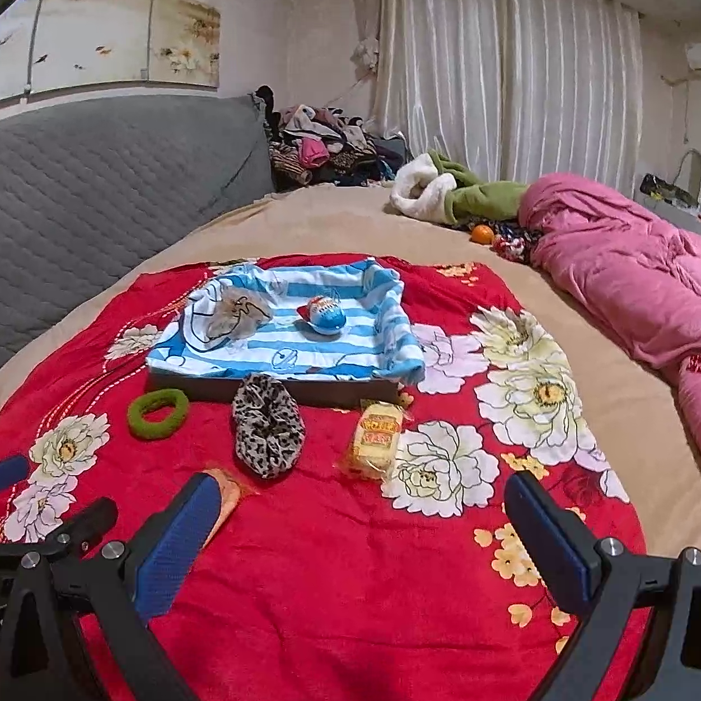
If the leopard-print scrunchie stays put and the yellow snack packet at (x=373, y=440) is nudged so they separate, which way is the yellow snack packet at (x=373, y=440) nudged, right or left, as the camera sees it?
=> right
Pick the item nearer the photo's right edge: the yellow snack packet at (x=373, y=440) or the leopard-print scrunchie?
=> the yellow snack packet
